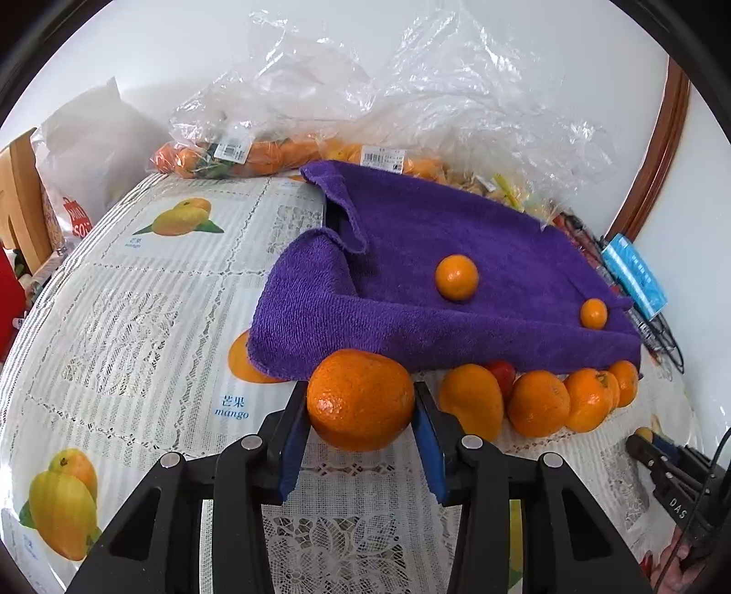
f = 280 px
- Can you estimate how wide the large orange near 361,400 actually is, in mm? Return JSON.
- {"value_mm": 40}
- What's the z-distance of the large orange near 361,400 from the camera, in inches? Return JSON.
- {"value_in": 3.6}
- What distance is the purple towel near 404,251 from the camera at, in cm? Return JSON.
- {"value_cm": 22.7}
